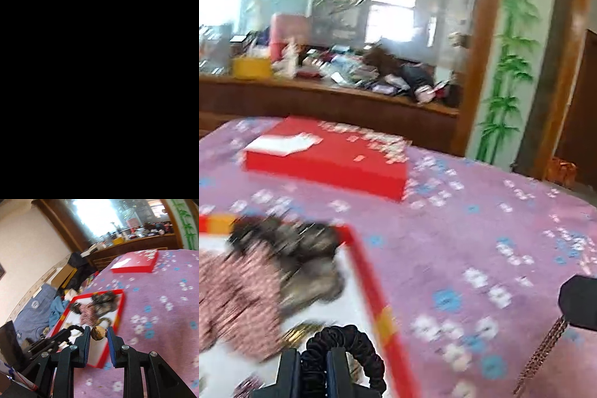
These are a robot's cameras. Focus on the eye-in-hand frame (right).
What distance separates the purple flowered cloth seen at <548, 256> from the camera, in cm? Along the camera's viewing axis, the purple flowered cloth seen at <548, 256> is 48.2 centimetres out.
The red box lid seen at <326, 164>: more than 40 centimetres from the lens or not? Yes.
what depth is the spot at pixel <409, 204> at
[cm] The estimated depth of the spot at pixel <409, 204> from the camera is 50.5 centimetres.
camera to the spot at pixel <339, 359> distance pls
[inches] Along the camera's viewing axis, the spot at pixel <339, 359> is 4.0 inches out.
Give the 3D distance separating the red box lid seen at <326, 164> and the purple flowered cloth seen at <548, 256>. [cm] The estimated distance from the purple flowered cloth seen at <548, 256> to the red box lid seen at <326, 164> is 34.2 centimetres.
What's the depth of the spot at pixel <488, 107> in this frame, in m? The spot at pixel <488, 107> appears at a camera distance of 1.048 metres.
